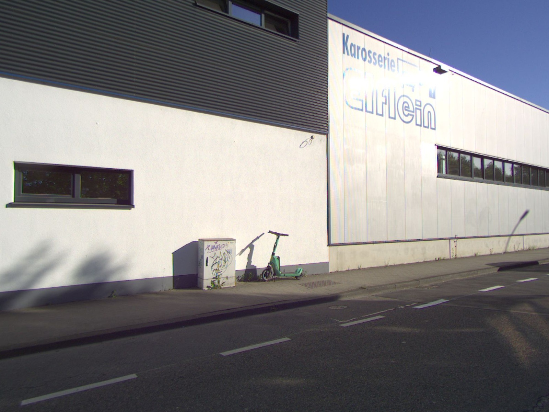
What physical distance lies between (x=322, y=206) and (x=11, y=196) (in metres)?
7.29

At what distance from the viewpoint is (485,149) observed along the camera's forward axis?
1567 cm

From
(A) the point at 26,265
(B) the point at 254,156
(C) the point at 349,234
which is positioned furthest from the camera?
(C) the point at 349,234

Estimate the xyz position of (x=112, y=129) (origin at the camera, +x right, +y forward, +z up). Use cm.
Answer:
(-324, 657, 146)

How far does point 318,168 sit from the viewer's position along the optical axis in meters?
9.82

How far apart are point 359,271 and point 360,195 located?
7.67 feet

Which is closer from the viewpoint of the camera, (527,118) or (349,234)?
(349,234)

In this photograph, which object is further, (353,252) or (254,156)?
(353,252)

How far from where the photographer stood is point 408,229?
39.9 feet

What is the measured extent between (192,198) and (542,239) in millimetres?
20565

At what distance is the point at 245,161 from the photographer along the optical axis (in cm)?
835

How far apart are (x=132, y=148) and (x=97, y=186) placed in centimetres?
349

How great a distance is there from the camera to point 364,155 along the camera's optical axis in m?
10.9

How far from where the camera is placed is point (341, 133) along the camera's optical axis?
33.9ft

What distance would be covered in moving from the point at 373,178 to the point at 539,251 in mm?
10334

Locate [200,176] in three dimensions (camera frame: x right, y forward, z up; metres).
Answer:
(-1.70, 7.64, 0.64)

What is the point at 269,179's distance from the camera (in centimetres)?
878

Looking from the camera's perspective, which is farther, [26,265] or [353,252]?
[353,252]

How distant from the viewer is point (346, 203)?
34.1 ft

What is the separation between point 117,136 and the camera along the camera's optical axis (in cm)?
661

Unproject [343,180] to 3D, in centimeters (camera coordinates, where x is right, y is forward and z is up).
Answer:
(208, 1038, 73)

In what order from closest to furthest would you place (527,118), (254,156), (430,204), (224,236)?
(224,236), (254,156), (430,204), (527,118)

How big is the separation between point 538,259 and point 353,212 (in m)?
8.57
